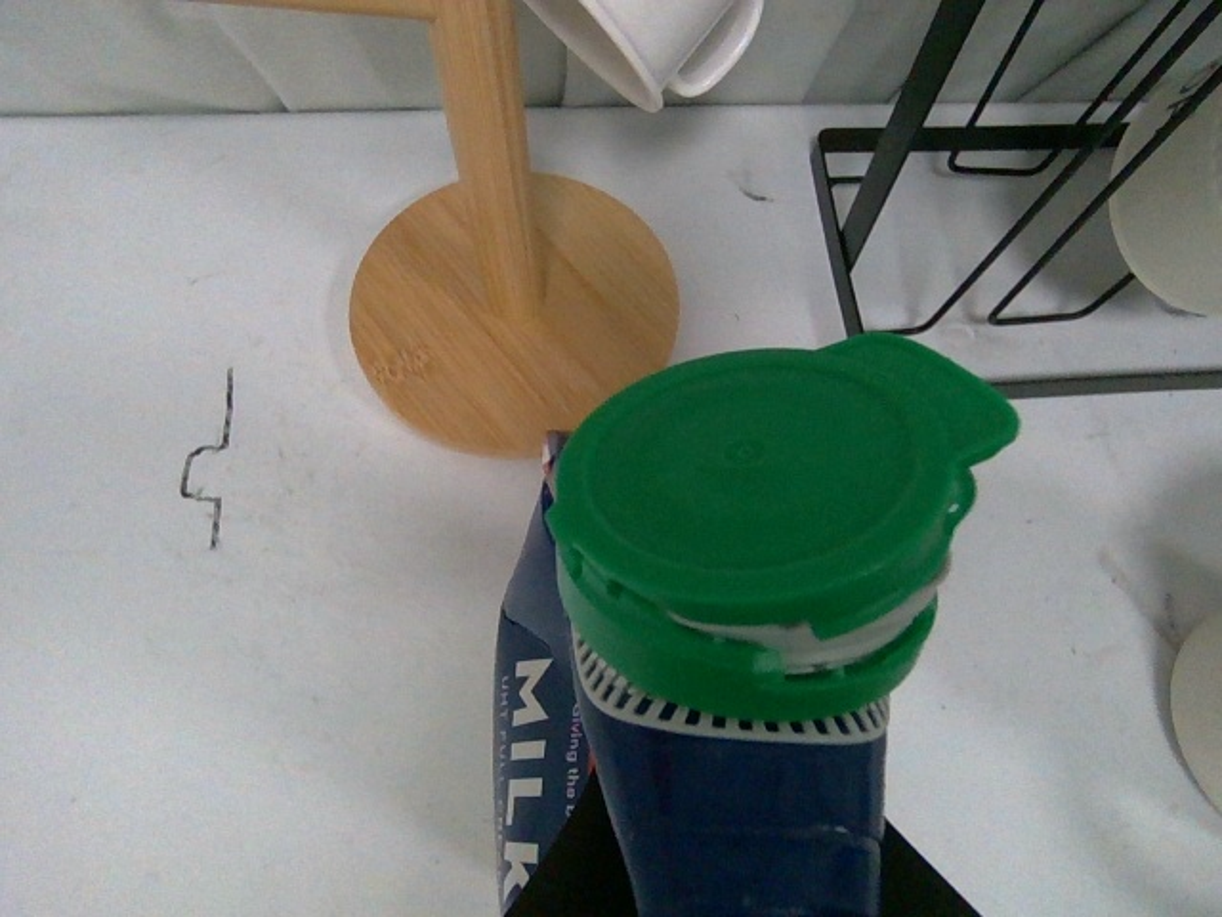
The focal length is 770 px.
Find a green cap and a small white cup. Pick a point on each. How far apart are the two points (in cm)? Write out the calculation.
Green cap: at (783, 491), depth: about 6.0 cm
Small white cup: at (646, 46), depth: about 18.2 cm
Gap in the image plane: about 10.3 cm
Depth gap = 18.2 - 6.0 = 12.2 cm
Total distance = sqrt(gap in the image plane^2 + depth gap^2) = sqrt(10.3^2 + 12.2^2) = 16.0 cm
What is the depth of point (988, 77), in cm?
30.2
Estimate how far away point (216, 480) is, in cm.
27.6
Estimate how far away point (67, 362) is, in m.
0.293
